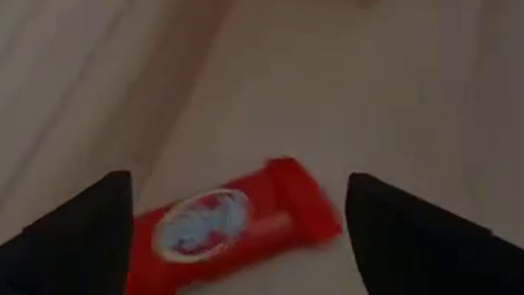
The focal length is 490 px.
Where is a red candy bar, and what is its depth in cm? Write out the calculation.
Pixel: (261, 216)
Endpoints: (202, 194), (231, 271)
Size in the image = √((231 − 202)² + (271 − 194)²) = 82 px
Real size ≈ 2.9 cm
Depth = focal length × real size / size in the image = 490 × 2.9 / 82 = 17.3 cm
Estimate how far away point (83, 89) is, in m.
0.213
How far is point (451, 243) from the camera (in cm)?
7.2
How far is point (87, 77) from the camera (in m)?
0.216
